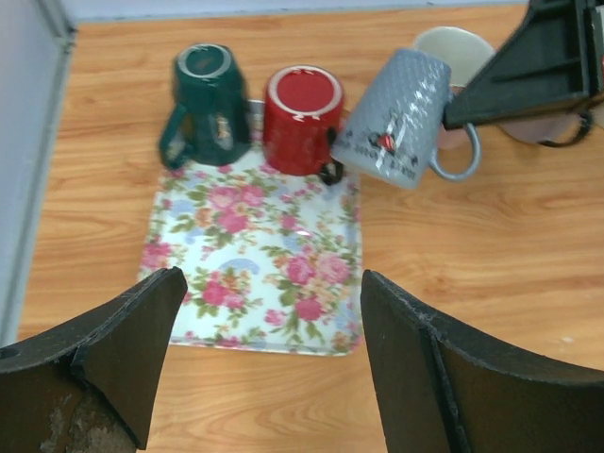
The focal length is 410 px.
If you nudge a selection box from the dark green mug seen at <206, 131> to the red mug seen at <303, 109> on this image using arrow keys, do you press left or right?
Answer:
Right
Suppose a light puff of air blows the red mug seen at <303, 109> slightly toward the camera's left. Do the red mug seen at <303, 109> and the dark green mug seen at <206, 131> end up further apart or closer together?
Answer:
Closer together
